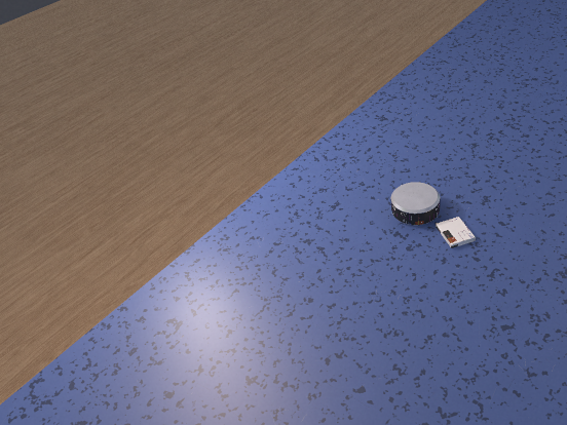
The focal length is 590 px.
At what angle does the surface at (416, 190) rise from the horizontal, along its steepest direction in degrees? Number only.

0

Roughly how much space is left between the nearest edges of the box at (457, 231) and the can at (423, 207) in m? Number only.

0.013

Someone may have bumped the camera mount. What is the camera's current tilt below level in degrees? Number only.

40

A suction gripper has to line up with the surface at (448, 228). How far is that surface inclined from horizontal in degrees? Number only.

1

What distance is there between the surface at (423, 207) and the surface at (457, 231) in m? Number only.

0.068

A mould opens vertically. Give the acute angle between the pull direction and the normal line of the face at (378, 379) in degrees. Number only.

0

